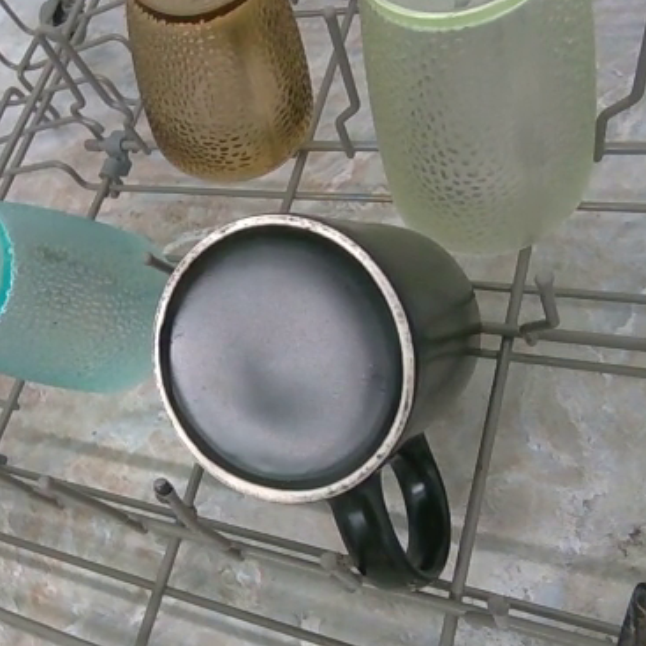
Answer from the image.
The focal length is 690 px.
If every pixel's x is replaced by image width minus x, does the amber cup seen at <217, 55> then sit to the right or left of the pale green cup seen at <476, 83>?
right
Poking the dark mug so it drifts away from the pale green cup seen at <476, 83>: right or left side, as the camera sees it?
right
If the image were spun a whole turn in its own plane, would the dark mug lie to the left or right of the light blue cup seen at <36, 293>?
right
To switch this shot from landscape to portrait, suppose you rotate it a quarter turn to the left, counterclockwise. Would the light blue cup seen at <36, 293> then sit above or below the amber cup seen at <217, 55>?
below
